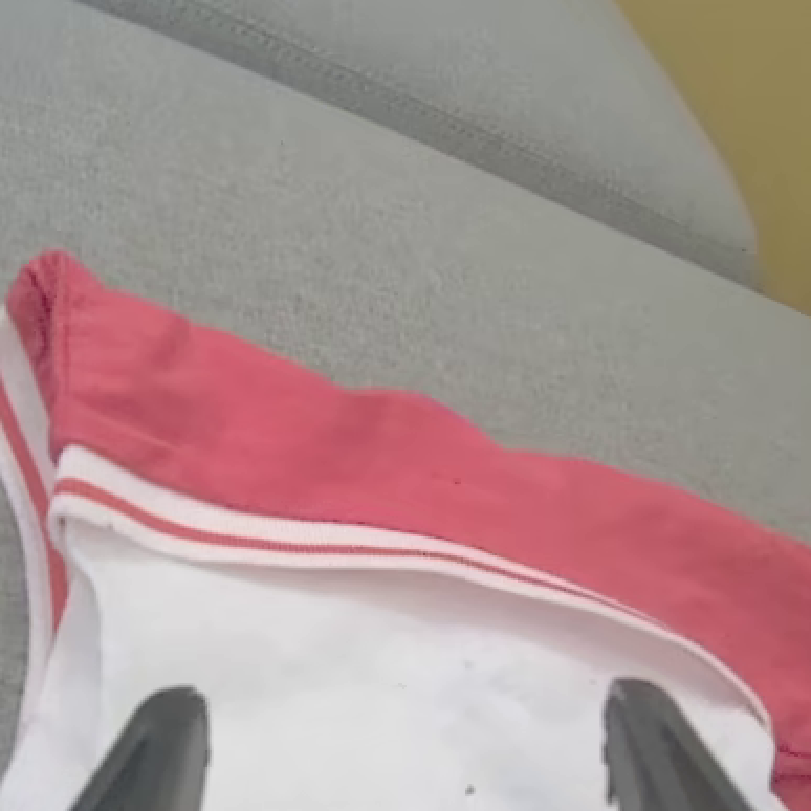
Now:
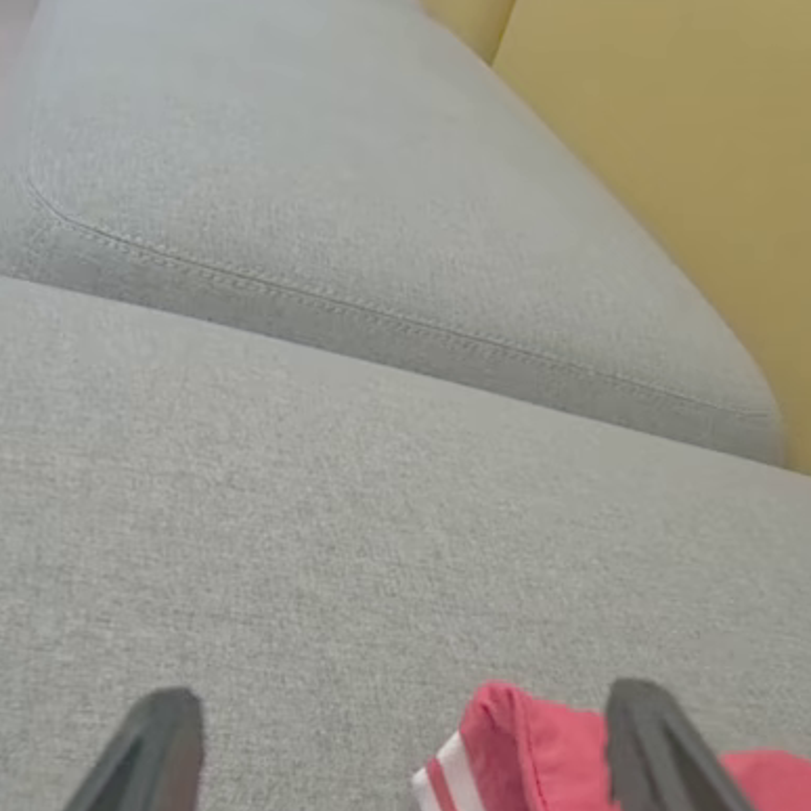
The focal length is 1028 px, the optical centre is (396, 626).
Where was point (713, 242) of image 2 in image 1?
[717, 72]
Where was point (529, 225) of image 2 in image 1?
[536, 19]
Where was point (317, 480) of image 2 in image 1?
[316, 205]
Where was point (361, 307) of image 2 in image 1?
[359, 74]
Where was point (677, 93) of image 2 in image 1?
out of view
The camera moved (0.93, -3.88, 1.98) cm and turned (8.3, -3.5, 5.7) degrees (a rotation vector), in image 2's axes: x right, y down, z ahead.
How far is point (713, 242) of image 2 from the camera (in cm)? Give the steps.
Match in image 1: (717, 72)
Lens distortion: too large to triangulate
Depth ≈ 92.0 cm
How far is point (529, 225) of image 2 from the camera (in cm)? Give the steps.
Match in image 1: (536, 19)
Lens distortion: too large to triangulate
Depth ≈ 72.1 cm
